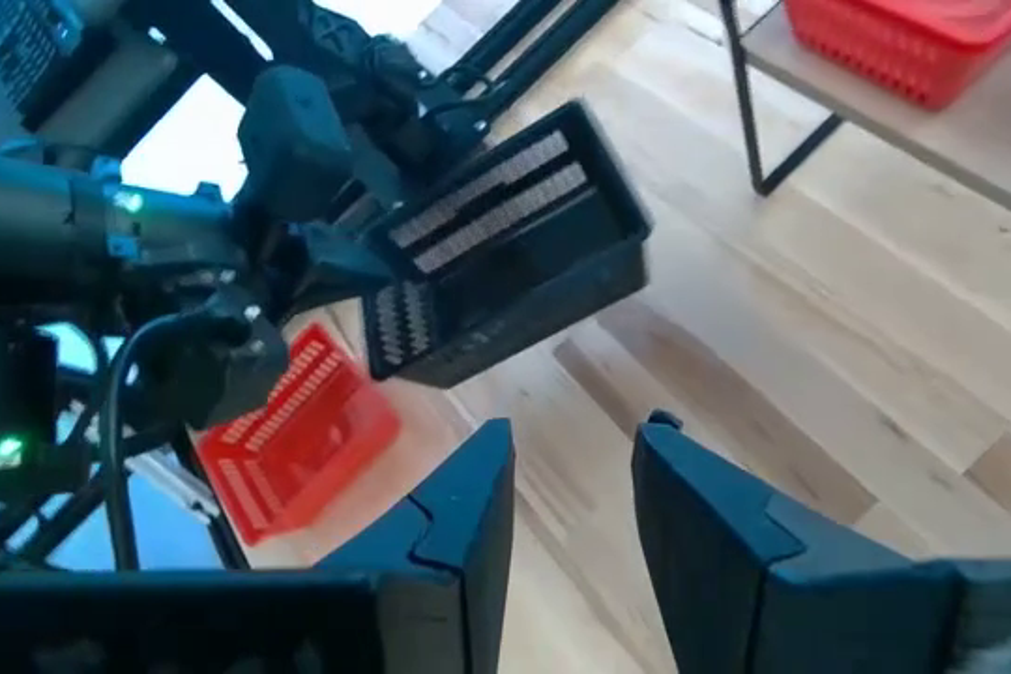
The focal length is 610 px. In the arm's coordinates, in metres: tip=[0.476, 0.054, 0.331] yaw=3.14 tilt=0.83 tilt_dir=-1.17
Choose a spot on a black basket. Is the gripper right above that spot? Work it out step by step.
Black basket: pixel (534, 218)
Where the gripper would land: (736, 547)
Gap right in the image: about -0.068 m
Gap up in the image: about 0.159 m
Image right, in the arm's axes = (cos(yaw), sin(yaw)) = (cos(3.14), sin(3.14)) = (-1.000, 0.002)
Image up, in the arm's axes = (-sin(yaw), cos(yaw)) = (-0.002, -1.000)
Move = gap right * image right + gap up * image up = -0.068 * (-1.000, 0.002) + 0.159 * (-0.002, -1.000) = (0.068, -0.159) m
Goal = tip + move = (0.476, 0.054) + (0.068, -0.159) = (0.544, -0.105) m
Length of the move = sqrt(0.068^2 + (-0.159)^2) = 0.173 m
Lined up (within 0.02 m)? 0.173 >= 0.02, so no
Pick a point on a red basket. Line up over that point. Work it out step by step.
Red basket: pixel (922, 45)
Where the gripper would land: (736, 547)
Gap right in the image: about 0.121 m
Gap up in the image: about 0.201 m
Image right, in the arm's axes = (cos(yaw), sin(yaw)) = (cos(3.14), sin(3.14)) = (-1.000, 0.002)
Image up, in the arm's axes = (-sin(yaw), cos(yaw)) = (-0.002, -1.000)
Move = gap right * image right + gap up * image up = 0.121 * (-1.000, 0.002) + 0.201 * (-0.002, -1.000) = (-0.121, -0.201) m
Goal = tip + move = (0.476, 0.054) + (-0.121, -0.201) = (0.355, -0.147) m
Length of the move = sqrt((-0.121)^2 + (-0.201)^2) = 0.235 m
Lined up before the move (within 0.02 m)? 0.235 >= 0.02, so no
